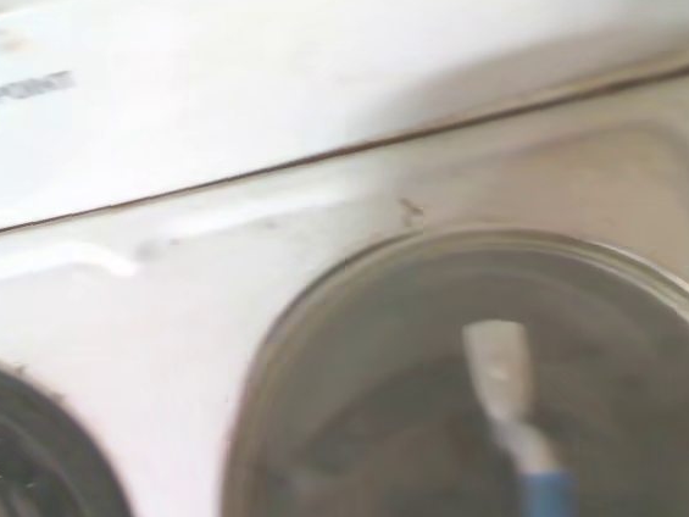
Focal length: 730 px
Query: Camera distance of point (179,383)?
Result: 0.332 meters
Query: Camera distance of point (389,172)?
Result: 0.326 meters
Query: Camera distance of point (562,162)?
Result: 0.315 meters
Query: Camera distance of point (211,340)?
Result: 0.333 meters
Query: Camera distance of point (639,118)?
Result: 0.314 meters
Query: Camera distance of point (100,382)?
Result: 0.335 meters
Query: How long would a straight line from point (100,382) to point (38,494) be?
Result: 0.056 meters
